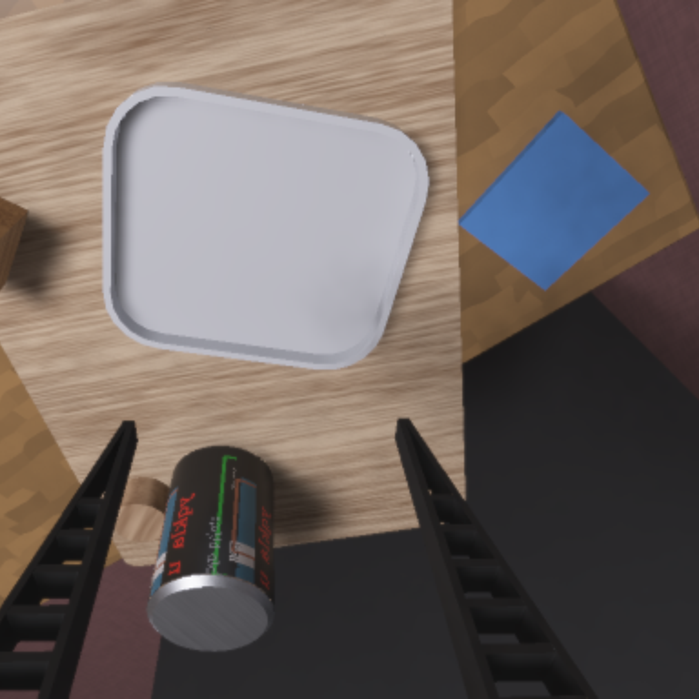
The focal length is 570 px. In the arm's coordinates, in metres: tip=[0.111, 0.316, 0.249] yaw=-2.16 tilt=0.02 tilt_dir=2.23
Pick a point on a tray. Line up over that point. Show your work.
Tray: pixel (255, 224)
Going straight down, the gripper lands at: (267, 215)
Error right in the picture ≈ -0.006 m
Error up in the picture ≈ -0.005 m
Picture right, in the arm's axes = (cos(yaw), sin(yaw)) = (cos(-2.16), sin(-2.16)) = (-0.556, -0.831)
Picture up, in the arm's axes = (-sin(yaw), cos(yaw)) = (0.831, -0.556)
Move = error right × picture right + error up × picture up = -0.006 × (-0.556, -0.831) + (-0.005) × (0.831, -0.556) = (-0.001, 0.008) m
Goal = tip + move = (0.111, 0.316) + (-0.001, 0.008) = (0.110, 0.324) m
Distance to move = √((-0.001)² + 0.008²) = 0.008 m
Lined up already (within 0.02 m)? 0.008 < 0.02, so yes
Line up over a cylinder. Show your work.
Cylinder: pixel (142, 510)
Going straight down, the gripper lands at: (267, 215)
Error right in the picture ≈ -0.089 m
Error up in the picture ≈ -0.207 m
Picture right, in the arm's axes = (cos(yaw), sin(yaw)) = (cos(-2.16), sin(-2.16)) = (-0.556, -0.831)
Picture up, in the arm's axes = (-sin(yaw), cos(yaw)) = (0.831, -0.556)
Move = error right × picture right + error up × picture up = -0.089 × (-0.556, -0.831) + (-0.207) × (0.831, -0.556) = (-0.123, 0.189) m
Goal = tip + move = (0.111, 0.316) + (-0.123, 0.189) = (-0.012, 0.505) m
Distance to move = √((-0.123)² + 0.189²) = 0.225 m
Lined up already (within 0.02 m)? 0.225 ≥ 0.02, so no
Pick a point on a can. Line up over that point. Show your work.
Can: pixel (215, 552)
Going straight down, the gripper lands at: (267, 215)
Error right in the picture ≈ -0.030 m
Error up in the picture ≈ -0.166 m
Picture right, in the arm's axes = (cos(yaw), sin(yaw)) = (cos(-2.16), sin(-2.16)) = (-0.556, -0.831)
Picture up, in the arm's axes = (-sin(yaw), cos(yaw)) = (0.831, -0.556)
Move = error right × picture right + error up × picture up = -0.030 × (-0.556, -0.831) + (-0.166) × (0.831, -0.556) = (-0.121, 0.117) m
Goal = tip + move = (0.111, 0.316) + (-0.121, 0.117) = (-0.010, 0.433) m
Distance to move = √((-0.121)² + 0.117²) = 0.168 m
Lined up already (within 0.02 m)? 0.168 ≥ 0.02, so no
